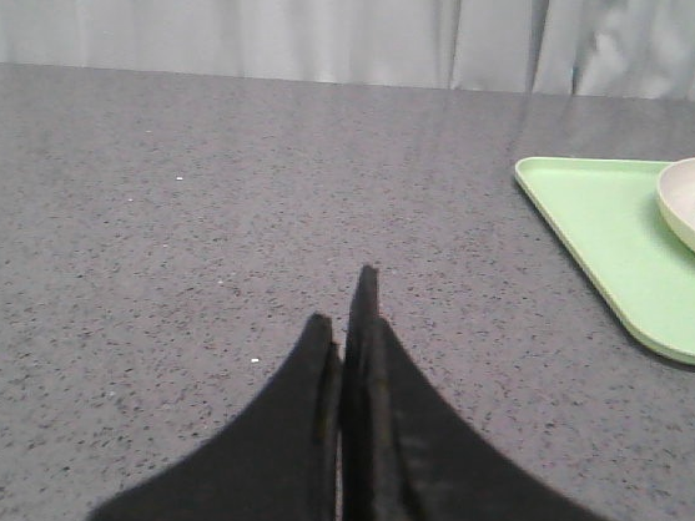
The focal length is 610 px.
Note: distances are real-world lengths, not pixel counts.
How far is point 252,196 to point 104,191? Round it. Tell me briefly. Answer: About 4 inches.
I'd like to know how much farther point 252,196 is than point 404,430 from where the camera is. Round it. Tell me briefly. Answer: 16 inches.
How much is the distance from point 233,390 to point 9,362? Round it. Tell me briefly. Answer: 5 inches
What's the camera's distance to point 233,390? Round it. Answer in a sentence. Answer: I'd say 12 inches.
